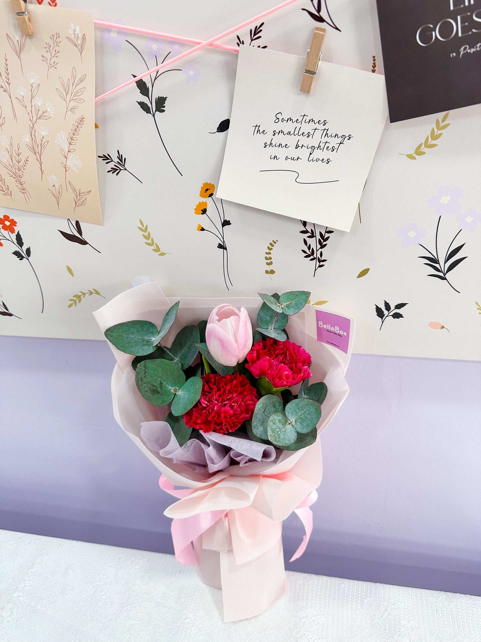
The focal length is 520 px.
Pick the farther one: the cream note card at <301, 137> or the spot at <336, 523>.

The spot at <336, 523>.

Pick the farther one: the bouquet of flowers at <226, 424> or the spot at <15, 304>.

The spot at <15, 304>.

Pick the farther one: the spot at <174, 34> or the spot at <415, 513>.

The spot at <415, 513>.

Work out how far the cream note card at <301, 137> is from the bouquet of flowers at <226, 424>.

Somewhere around 25.3 cm.

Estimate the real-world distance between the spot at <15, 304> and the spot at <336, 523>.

Roughly 46.5 cm in a straight line.

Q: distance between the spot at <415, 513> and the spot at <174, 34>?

The distance is about 57.3 cm.

